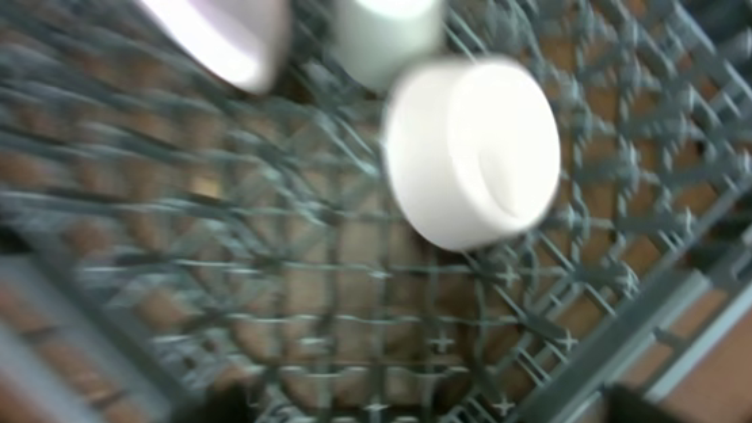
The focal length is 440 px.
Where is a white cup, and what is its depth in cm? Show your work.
Pixel: (472, 140)
Opposite edges: (449, 58), (494, 240)
Apparent size = √((494 - 449)² + (240 - 58)²) = 187 px
True size ≈ 10.9 cm
Depth = focal length × true size / apparent size = 440 × 10.9 / 187 = 25.6 cm
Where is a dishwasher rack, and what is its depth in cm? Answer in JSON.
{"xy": [228, 252], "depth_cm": 31.8}
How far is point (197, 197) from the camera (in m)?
0.319
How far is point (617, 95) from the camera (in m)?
0.345
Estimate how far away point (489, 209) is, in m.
0.239
